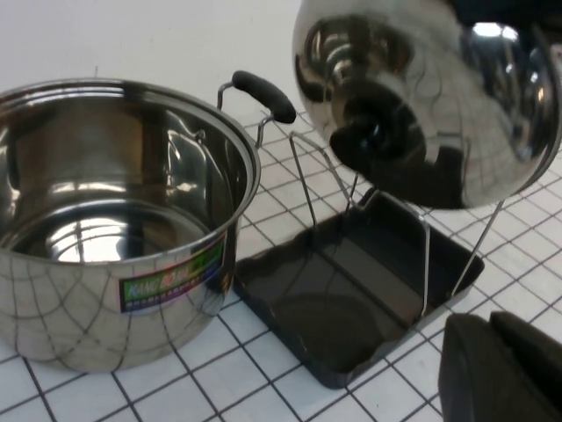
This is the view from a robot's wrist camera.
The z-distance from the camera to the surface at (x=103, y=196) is 21.1in.
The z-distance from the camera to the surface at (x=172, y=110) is 19.6in.
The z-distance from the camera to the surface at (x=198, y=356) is 16.8in.
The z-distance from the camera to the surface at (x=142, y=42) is 24.4in.
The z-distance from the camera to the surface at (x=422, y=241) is 22.1in.
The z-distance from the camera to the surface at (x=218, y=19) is 25.6in.
